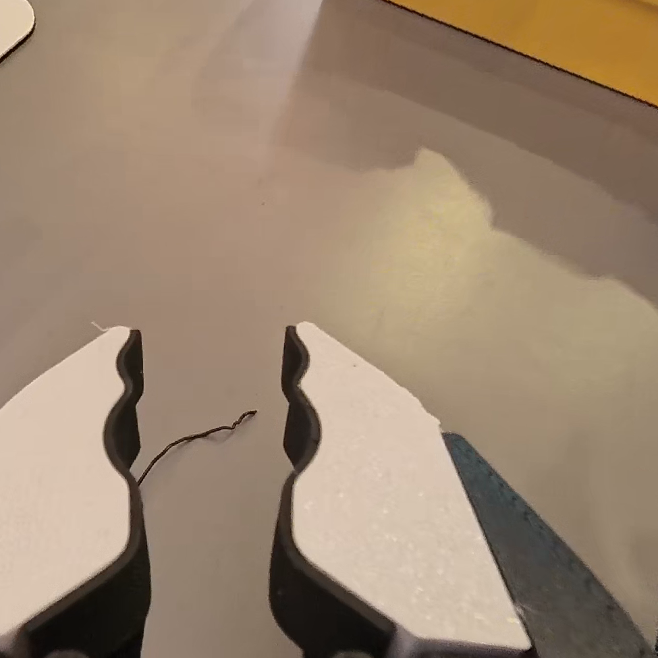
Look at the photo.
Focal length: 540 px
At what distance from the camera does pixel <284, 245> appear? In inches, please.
roughly 11.2 in
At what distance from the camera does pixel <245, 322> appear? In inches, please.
roughly 10.0 in
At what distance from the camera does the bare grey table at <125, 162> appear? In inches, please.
roughly 11.2 in
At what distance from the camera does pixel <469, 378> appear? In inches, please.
roughly 10.7 in
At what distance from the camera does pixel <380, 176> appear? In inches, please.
roughly 12.9 in
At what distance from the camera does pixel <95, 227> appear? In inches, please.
roughly 10.2 in
